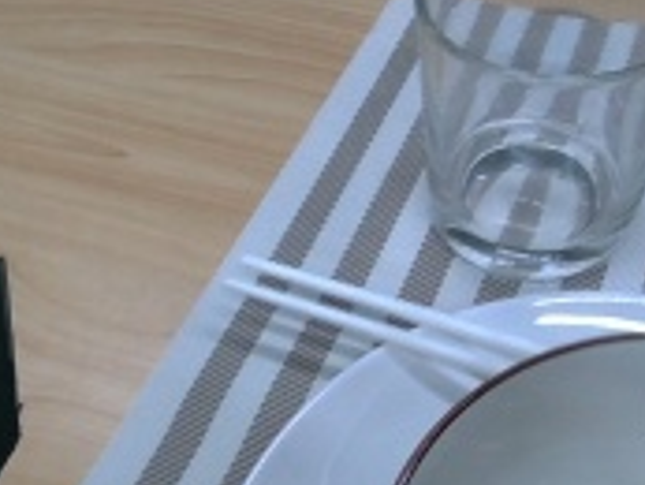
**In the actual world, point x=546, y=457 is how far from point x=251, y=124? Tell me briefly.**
Looks like 191 millimetres.

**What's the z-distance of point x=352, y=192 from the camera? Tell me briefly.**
About 293 millimetres.

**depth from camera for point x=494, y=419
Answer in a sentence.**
Point x=494, y=419 sits about 161 millimetres away.

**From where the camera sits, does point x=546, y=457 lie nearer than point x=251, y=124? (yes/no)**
yes

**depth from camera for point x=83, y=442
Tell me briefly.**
Looks like 236 millimetres.

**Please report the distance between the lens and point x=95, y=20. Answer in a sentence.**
The camera is 380 millimetres from point x=95, y=20.

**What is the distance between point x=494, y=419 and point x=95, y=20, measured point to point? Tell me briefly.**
~297 millimetres

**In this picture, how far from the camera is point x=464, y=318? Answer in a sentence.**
Its depth is about 230 millimetres.

